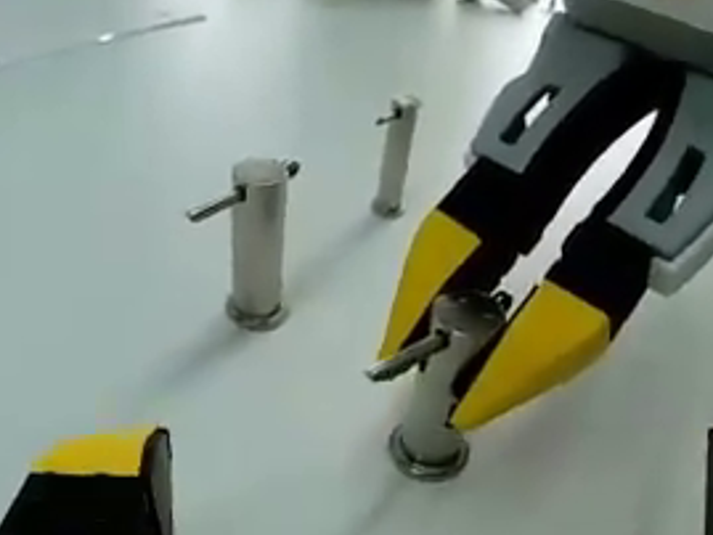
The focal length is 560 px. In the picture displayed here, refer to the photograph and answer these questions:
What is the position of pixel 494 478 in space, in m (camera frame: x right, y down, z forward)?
(0.044, 0.072, 0.175)

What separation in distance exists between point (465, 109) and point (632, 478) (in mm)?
332

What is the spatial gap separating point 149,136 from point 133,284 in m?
0.141

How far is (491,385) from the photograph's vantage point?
5.47 inches

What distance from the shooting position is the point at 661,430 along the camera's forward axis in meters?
0.194

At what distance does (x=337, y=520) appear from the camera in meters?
0.159

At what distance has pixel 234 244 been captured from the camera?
200mm

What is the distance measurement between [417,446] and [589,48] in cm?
13.8

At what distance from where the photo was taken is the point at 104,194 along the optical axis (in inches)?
10.82

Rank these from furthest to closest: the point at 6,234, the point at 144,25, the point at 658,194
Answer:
the point at 144,25 > the point at 6,234 > the point at 658,194

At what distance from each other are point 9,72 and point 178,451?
0.388 meters

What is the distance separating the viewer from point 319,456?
0.579 ft

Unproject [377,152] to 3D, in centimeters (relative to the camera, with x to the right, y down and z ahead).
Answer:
(1.3, -7.3, 35.3)

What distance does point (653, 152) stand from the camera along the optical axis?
0.143 meters

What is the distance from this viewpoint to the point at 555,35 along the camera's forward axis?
0.166 m

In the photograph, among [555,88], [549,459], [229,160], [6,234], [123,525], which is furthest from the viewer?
[229,160]

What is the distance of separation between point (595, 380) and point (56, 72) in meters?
0.441

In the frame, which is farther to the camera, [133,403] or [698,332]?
[698,332]

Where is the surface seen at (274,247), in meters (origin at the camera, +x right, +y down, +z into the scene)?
(-0.030, -0.007, 0.201)

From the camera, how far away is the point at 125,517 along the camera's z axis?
0.250ft

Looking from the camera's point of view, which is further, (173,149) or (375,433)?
(173,149)

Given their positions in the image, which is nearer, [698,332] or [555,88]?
[555,88]

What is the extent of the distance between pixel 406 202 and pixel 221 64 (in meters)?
0.240
